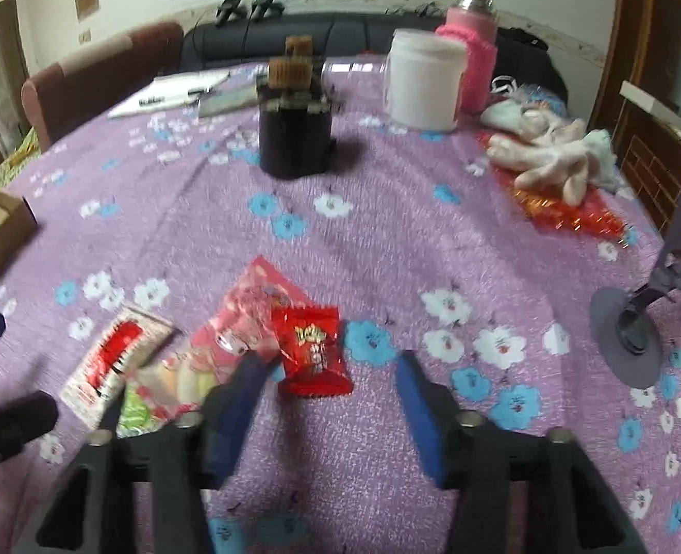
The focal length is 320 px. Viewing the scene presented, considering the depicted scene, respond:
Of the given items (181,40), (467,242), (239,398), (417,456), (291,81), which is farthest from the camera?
(181,40)

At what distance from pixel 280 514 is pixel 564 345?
0.153 m

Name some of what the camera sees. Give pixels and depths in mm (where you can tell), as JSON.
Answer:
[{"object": "small red packet", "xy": [314, 350], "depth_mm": 130}, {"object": "pink flask", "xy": [471, 56]}, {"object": "grey phone stand", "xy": [641, 329]}, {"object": "pink bag", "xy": [239, 319], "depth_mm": 137}]

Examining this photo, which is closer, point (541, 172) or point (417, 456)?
point (417, 456)

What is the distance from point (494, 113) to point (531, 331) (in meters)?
0.279

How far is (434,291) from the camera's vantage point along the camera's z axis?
17.0cm

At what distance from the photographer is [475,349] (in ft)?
0.480

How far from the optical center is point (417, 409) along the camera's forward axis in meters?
0.091

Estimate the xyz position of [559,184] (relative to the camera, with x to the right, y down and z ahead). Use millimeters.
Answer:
(198, -82, 227)

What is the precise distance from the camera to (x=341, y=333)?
0.497 ft

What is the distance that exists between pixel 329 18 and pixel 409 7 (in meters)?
0.382

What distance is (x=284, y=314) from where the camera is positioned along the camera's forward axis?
142mm

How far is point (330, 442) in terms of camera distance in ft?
0.387

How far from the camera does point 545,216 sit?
19.6 cm

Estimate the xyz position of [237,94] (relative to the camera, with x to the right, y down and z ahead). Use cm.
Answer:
(-14.7, -26.3, 38.6)

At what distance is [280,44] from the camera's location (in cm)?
108.0

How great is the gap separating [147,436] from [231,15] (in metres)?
1.788

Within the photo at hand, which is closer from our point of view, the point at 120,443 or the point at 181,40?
the point at 120,443
